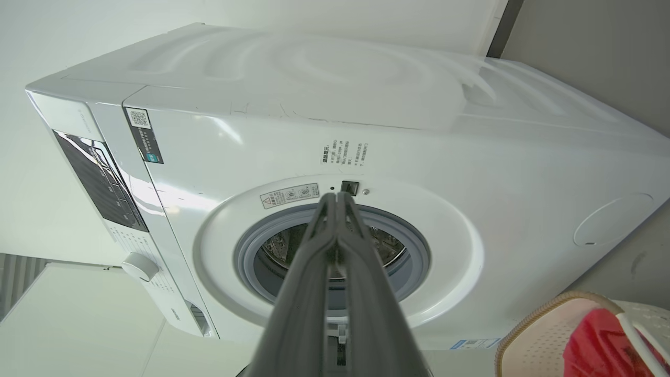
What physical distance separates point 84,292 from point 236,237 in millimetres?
1420

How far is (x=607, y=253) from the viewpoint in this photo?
16.39 inches

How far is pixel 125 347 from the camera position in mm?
1050

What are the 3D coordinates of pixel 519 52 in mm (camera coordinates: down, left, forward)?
(-365, -512, 692)

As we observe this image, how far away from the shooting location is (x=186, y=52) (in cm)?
39.7

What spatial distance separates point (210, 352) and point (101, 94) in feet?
3.63

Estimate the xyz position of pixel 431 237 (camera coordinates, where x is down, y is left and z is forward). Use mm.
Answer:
(84, -156, 408)

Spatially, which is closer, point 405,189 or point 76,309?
point 405,189

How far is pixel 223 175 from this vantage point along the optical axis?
0.30m

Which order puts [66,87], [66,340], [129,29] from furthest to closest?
[66,340] → [129,29] → [66,87]

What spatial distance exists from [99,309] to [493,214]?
64.71 inches

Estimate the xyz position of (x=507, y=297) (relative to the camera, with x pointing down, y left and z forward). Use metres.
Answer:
(0.220, -0.339, 0.492)

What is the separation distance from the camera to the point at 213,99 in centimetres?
27.3

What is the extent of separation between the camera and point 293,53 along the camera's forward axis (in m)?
0.47

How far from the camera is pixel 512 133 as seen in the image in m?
0.29

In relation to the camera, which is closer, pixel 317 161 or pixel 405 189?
pixel 317 161

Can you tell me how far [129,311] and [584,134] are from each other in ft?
5.46

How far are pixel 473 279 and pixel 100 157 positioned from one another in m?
0.58

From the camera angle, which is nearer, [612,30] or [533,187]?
[533,187]

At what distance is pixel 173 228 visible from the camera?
36.5cm

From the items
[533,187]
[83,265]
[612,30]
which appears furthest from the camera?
[83,265]

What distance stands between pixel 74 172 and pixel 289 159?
0.29m

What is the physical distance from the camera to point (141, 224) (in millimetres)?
367
